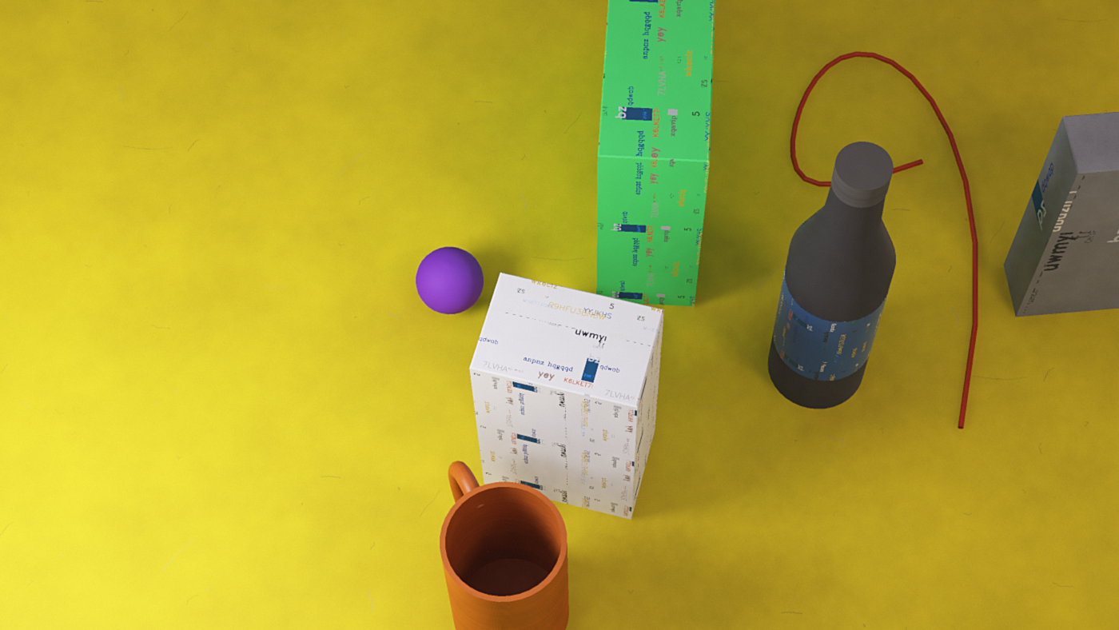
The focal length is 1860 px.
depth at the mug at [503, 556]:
109.8 centimeters.
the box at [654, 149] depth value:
103.9 centimeters.
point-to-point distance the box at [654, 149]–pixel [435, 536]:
27.0 centimeters.
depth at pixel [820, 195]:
122.3 centimeters.
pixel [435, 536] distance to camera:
111.3 centimeters.
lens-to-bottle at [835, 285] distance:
102.0 centimeters.
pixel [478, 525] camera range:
104.3 centimeters.
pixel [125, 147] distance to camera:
124.7 centimeters.
